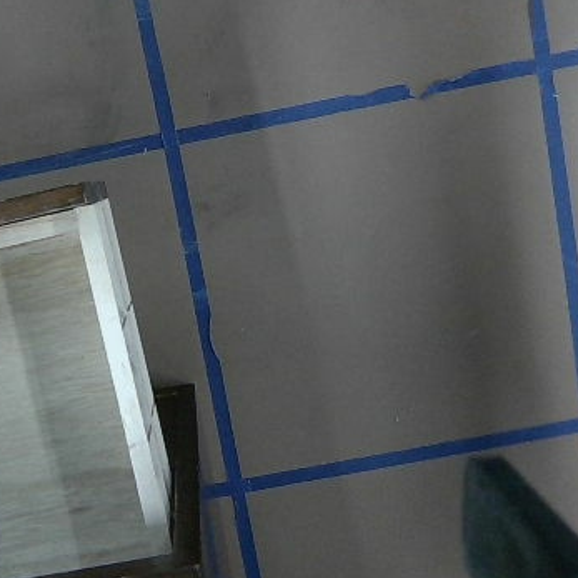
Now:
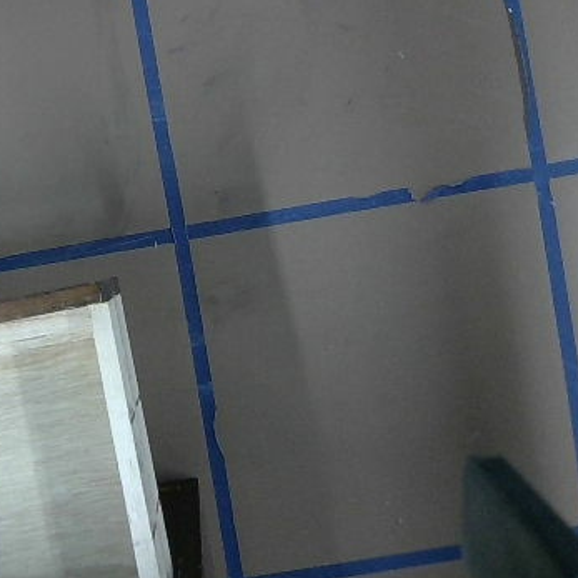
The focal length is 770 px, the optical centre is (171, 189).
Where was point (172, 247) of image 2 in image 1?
[162, 153]
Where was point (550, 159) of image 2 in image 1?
[554, 49]
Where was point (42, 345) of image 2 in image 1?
[28, 252]
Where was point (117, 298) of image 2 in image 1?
[104, 203]
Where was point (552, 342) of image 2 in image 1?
[552, 238]
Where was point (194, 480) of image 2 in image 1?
[190, 386]
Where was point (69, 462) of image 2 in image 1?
[61, 369]
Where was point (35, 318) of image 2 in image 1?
[20, 224]
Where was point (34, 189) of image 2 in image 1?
[16, 96]
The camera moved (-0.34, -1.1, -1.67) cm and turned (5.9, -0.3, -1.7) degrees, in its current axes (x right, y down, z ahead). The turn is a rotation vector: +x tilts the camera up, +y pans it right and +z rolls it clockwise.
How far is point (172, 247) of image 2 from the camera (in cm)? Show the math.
Same point in image 1: (162, 153)
Lens distortion: small
Without the rotation = (162, 153) rotated by (-5.9, 0.3, 1.7) degrees = (166, 232)
Parallax in y = 232 − 247 = -15 px
Pixels from centre = 232 − 189 = 43 px
Depth = (focal length × move down − pixels from centre × move ahead) ÷ parallax = (770 × (-1.1) − 43 × (-1.67)) ÷ (-15) = (-847 − (-71.81)) ÷ (-15) = -775.19 ÷ (-15) = 51.7 cm
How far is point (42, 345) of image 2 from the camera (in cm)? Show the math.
Same point in image 1: (28, 252)
Lens distortion: small
Without the rotation = (28, 252) rotated by (-5.9, 0.3, 1.7) degrees = (27, 328)
Parallax in y = 328 − 345 = -17 px
Pixels from centre = 328 − 189 = 139 px
Depth = (focal length × move down − pixels from centre × move ahead) ÷ parallax = (770 × (-1.1) − 139 × (-1.67)) ÷ (-17) = (-847 − (-232.13)) ÷ (-17) = -614.87 ÷ (-17) = 36.2 cm
